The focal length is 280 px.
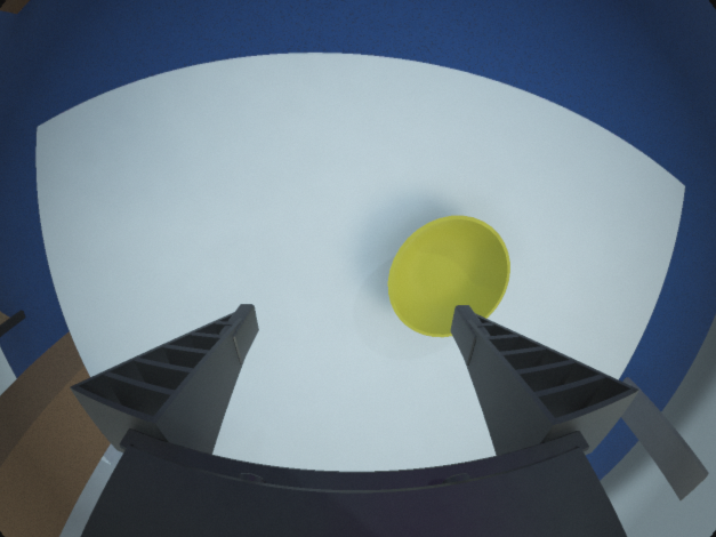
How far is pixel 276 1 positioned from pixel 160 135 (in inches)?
32.57

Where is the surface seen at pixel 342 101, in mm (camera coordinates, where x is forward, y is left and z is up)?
(182, 12, 126)

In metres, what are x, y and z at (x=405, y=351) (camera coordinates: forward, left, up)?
(0.263, -0.048, -0.082)

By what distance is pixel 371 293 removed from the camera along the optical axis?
238mm

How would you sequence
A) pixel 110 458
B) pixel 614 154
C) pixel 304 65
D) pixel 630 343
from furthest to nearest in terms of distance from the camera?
pixel 110 458
pixel 630 343
pixel 614 154
pixel 304 65

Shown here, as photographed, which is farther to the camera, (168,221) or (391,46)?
(391,46)

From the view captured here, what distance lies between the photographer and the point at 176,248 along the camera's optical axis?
0.219 m

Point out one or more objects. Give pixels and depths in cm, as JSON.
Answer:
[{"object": "bowl", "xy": [448, 273], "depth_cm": 22.9}]

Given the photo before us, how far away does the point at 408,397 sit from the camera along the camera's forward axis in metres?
0.287

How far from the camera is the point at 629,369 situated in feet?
3.999

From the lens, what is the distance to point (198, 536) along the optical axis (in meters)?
0.020

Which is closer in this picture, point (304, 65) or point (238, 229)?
point (304, 65)

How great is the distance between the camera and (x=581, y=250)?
22.9cm

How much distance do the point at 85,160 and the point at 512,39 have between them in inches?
44.88

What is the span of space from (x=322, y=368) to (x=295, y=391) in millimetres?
49

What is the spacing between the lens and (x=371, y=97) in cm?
18.1

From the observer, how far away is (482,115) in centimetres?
18.5

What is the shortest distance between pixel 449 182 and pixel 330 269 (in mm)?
121
